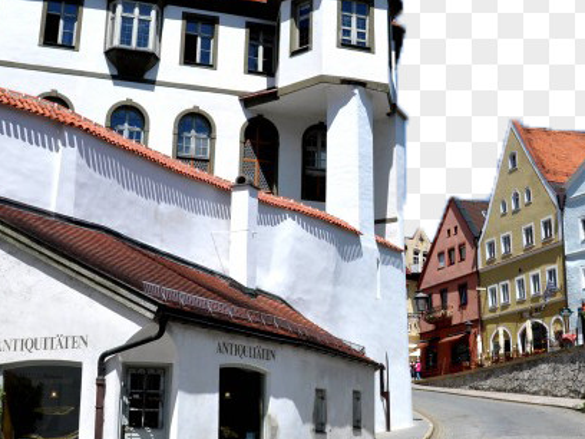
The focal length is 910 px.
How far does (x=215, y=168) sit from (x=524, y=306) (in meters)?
23.6

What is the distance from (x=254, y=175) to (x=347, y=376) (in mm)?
12306

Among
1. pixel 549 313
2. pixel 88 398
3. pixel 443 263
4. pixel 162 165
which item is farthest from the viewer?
pixel 443 263

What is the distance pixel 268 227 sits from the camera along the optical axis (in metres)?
25.9

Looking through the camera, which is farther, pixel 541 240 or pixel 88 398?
pixel 541 240

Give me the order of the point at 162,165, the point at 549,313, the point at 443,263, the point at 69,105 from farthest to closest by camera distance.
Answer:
the point at 443,263 → the point at 549,313 → the point at 69,105 → the point at 162,165

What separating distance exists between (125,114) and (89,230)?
13.5m

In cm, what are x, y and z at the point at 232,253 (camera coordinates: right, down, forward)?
(-154, 88, 2435)

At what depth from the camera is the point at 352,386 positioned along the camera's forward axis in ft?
75.8

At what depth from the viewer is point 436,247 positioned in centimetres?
6197

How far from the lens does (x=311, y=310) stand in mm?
27144

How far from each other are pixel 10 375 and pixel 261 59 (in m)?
20.8

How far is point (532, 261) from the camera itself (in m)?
49.4

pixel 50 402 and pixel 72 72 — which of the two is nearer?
pixel 50 402

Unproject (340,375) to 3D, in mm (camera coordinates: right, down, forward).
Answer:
(1182, 3776, 22123)

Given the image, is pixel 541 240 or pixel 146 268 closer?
pixel 146 268

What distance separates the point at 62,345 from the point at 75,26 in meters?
19.8

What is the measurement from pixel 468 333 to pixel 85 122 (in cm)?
3946

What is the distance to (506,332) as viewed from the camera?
2015 inches

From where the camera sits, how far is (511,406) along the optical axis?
3513 centimetres

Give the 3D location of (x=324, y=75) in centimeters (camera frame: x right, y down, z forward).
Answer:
(113, -498, 3129)

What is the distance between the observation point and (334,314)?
28.2 meters

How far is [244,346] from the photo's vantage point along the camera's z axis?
17.1 m
